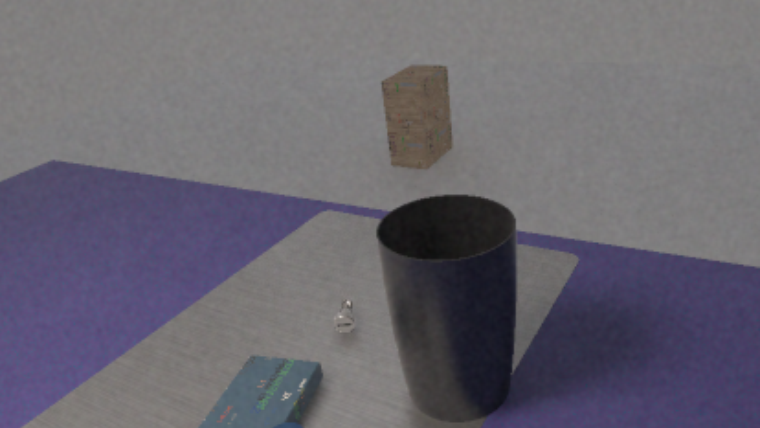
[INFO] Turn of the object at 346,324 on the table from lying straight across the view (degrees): 89 deg
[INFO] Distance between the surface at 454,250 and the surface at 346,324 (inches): 5 inches
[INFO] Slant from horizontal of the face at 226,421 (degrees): 0 deg
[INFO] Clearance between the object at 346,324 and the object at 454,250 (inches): 3 inches
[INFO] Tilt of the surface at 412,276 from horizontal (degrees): 90 deg
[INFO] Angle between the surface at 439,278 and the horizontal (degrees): 90 deg
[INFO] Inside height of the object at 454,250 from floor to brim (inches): 5 inches
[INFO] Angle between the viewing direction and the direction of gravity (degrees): 64 deg
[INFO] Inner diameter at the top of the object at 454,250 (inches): 4 inches
